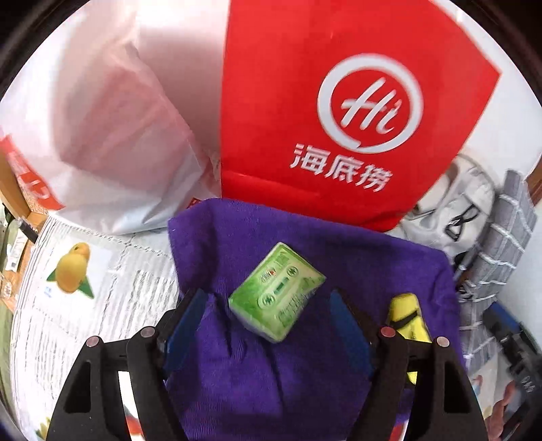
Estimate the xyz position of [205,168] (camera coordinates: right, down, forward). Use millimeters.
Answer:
(-69, -74, 213)

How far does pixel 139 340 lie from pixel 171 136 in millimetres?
158

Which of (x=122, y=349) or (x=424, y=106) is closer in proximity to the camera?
(x=122, y=349)

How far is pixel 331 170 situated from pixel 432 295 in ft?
0.723

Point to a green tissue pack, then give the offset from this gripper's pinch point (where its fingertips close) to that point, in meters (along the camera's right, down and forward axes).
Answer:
[276, 295], offset (0.007, 0.012, 0.028)

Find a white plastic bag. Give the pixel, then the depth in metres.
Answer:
(119, 136), 0.104 metres

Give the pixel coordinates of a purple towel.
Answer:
[305,373]

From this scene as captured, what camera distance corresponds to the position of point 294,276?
6.68 inches

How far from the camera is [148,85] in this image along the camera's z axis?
0.356 feet

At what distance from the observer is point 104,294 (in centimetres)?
15.7

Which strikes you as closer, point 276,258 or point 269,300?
point 269,300

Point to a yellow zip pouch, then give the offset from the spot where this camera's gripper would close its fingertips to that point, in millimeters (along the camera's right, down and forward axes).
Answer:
(408, 315), offset (149, 50, 40)

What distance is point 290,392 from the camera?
14.2 centimetres

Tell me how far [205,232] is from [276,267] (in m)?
0.070

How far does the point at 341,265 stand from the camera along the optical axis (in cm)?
21.7

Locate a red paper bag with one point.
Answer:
(339,102)

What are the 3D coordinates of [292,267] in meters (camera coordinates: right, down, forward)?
(0.021, 0.027, 0.175)

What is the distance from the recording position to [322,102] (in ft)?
0.408

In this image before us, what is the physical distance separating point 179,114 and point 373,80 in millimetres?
165

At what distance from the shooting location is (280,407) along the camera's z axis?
0.132m

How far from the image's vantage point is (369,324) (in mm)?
76

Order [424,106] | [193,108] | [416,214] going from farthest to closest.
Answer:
[416,214] → [193,108] → [424,106]
